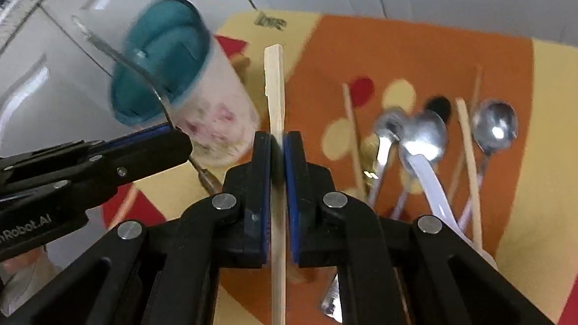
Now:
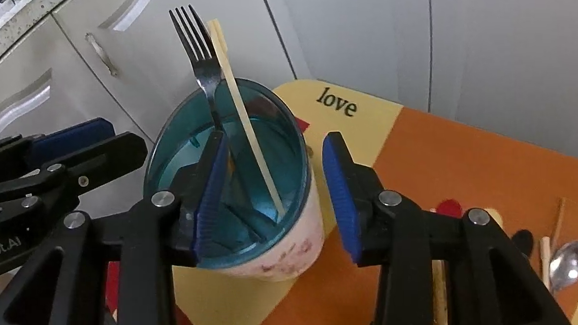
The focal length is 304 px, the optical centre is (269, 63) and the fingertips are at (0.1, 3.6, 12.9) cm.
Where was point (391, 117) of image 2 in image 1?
[314, 24]
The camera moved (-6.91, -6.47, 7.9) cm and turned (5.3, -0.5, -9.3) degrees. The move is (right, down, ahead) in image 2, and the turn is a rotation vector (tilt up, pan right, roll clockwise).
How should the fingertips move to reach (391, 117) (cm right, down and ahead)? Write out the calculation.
In image 1: (314, 24)
Lens distortion: too large to triangulate
Estimated depth ≈ 31.2 cm
Right of the camera ≈ 13.3 cm
Down from the camera ≈ 5.9 cm
Offset = (right, down, depth) - fingertips = (13.3, 5.9, 31.2) - (0.1, 3.6, 12.9) = (13.2, 2.3, 18.3) cm
Between the fingers? no
